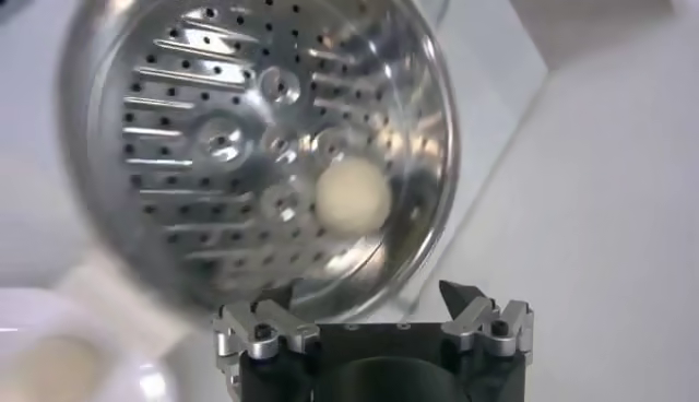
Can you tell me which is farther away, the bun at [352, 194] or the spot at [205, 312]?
The bun at [352, 194].

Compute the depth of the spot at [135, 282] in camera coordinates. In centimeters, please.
~22.8 centimeters.

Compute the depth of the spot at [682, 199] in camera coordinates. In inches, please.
~16.4 inches.

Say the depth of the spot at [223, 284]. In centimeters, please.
~30.6 centimeters.

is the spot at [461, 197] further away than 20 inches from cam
Yes.

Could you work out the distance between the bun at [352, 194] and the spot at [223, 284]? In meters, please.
~0.134 meters.

